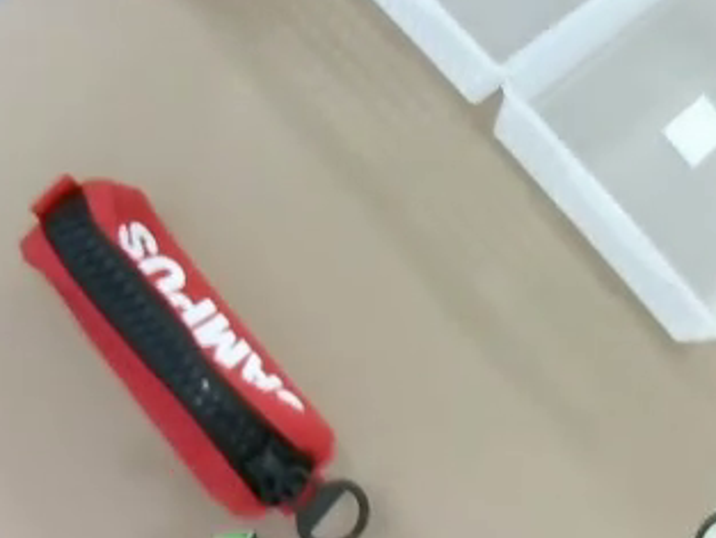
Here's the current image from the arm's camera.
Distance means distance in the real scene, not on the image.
Q: Please determine how far apart point (30, 273) and point (536, 445) are.
A: The distance separating point (30, 273) and point (536, 445) is roughly 338 millimeters.
Q: From the camera, how far is point (392, 230)?
A: Point (392, 230) appears at a camera distance of 528 millimeters.
Q: Report the depth value at point (282, 88).
A: In camera coordinates, point (282, 88) has a depth of 544 millimeters.
Q: Check whether the distance from the camera to point (536, 445) exceeds 350 millimeters. (Y/N)
A: Y
Q: I need the actual distance from point (282, 88) to point (188, 298), not the on-screen one.
A: A string stretched from point (282, 88) to point (188, 298) would measure 160 millimeters.
